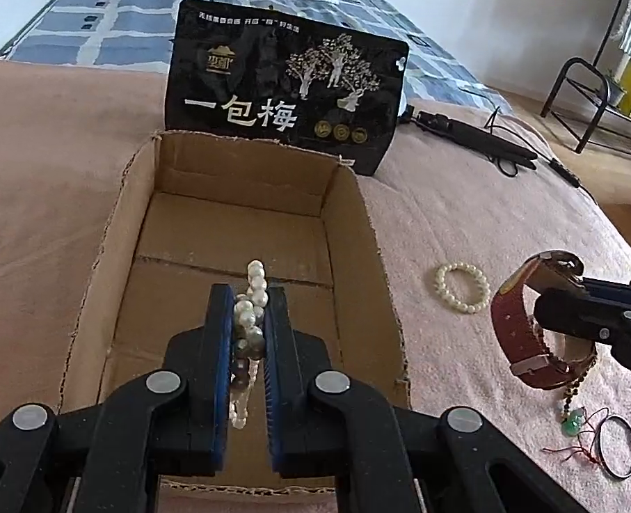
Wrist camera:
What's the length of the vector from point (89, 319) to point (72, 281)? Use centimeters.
Approximately 8.3 centimetres.
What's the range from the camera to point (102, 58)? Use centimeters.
Approximately 52.0 centimetres.
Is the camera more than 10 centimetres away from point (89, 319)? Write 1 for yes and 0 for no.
1
